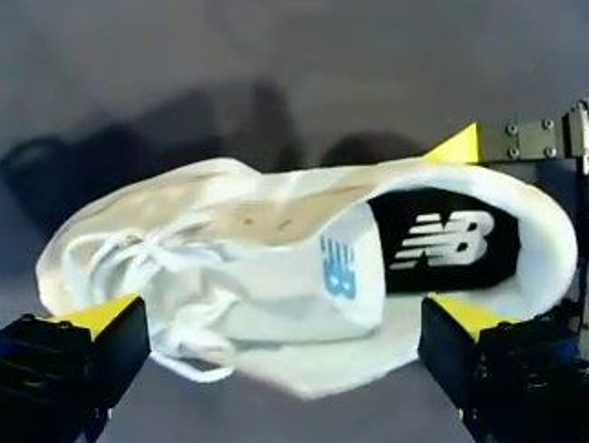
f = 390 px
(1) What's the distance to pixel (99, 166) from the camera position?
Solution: Pixel (99, 166) sits about 0.248 metres away.
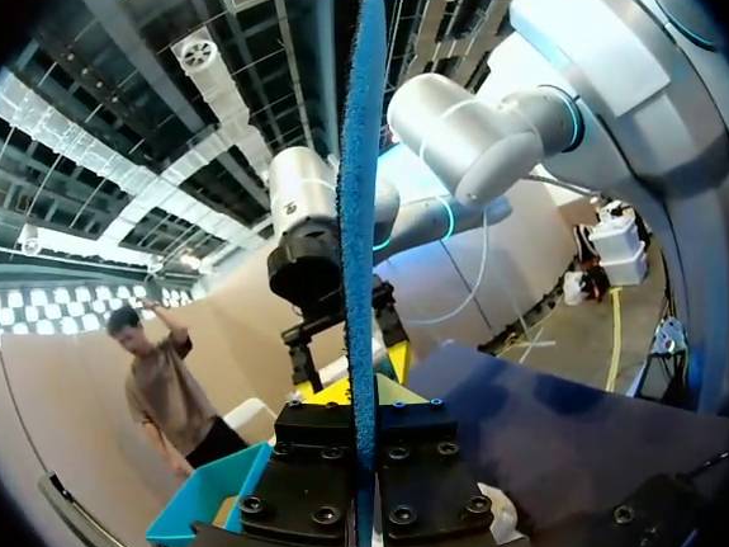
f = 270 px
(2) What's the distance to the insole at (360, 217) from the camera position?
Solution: The insole at (360, 217) sits about 0.056 metres away.
